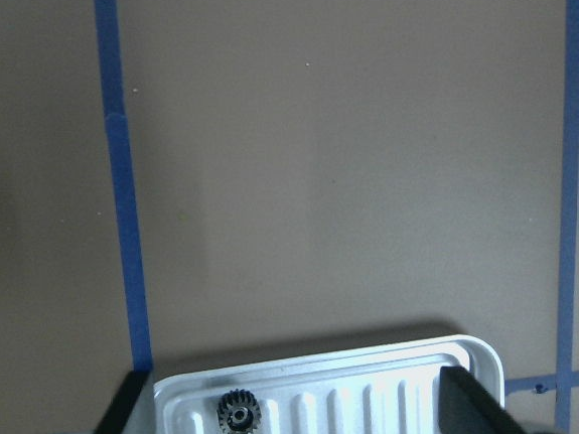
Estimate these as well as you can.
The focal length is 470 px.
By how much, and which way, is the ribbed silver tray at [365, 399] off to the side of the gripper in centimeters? Right 4.5 centimeters.
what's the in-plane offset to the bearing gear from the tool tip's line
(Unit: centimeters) Left 2.2 centimeters and down 5.2 centimeters.
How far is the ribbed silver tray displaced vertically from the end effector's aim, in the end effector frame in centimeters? Down 5.4 centimeters.
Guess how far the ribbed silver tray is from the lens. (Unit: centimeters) Roughly 25.4 centimeters.
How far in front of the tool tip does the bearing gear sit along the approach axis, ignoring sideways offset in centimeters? Roughly 7.3 centimeters.
